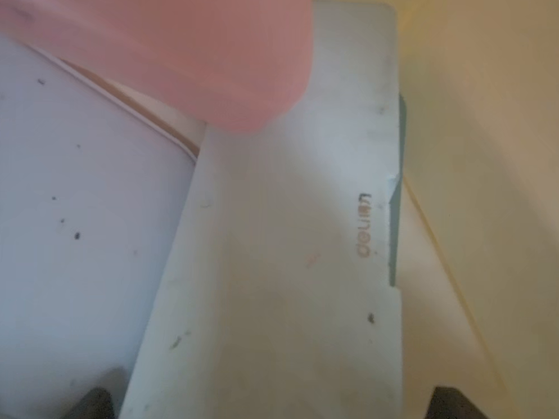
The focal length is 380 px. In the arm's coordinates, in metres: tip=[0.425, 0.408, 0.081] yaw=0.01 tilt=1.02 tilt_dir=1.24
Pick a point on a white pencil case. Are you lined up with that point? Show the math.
White pencil case: at (271, 298)
Where the gripper would land if it went straight down: (272, 402)
Offset right in the image ≈ -0.004 m
Offset up in the image ≈ 0.022 m
Image right, in the arm's axes = (cos(yaw), sin(yaw)) = (cos(0.01), sin(0.01)) = (1.000, 0.010)
Image up, in the arm's axes = (-sin(yaw), cos(yaw)) = (-0.010, 1.000)
Move = offset right × image right + offset up × image up = -0.004 × (1.000, 0.010) + 0.022 × (-0.010, 1.000) = (-0.004, 0.022) m
Goal = tip + move = (0.425, 0.408) + (-0.004, 0.022) = (0.421, 0.430) m
Distance to move = √((-0.004)² + 0.022²) = 0.022 m
Lined up (within 0.02 m)? 0.022 ≥ 0.02, so no
